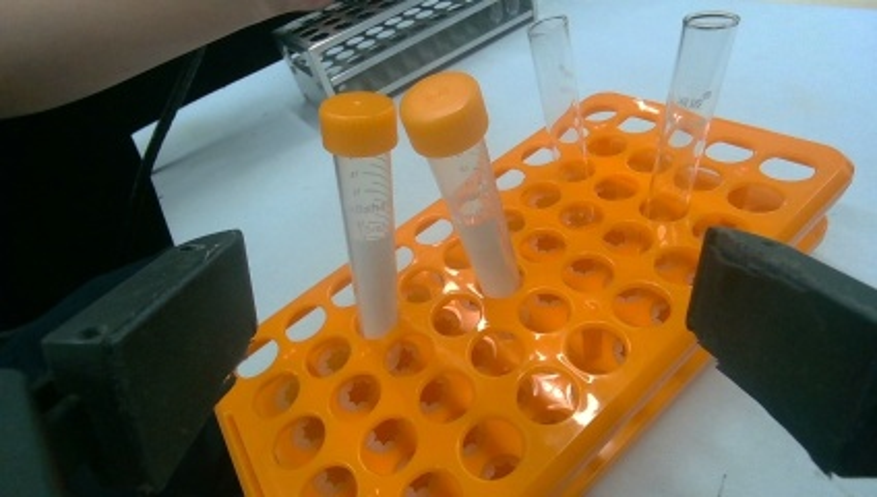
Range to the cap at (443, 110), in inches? 4.1 in from the camera.
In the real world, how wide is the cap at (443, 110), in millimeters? Roughly 19 mm.
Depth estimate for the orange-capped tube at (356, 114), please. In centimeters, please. The camera is 11.7 cm from the orange-capped tube at (356, 114).
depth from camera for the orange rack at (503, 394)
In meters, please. 0.140 m.
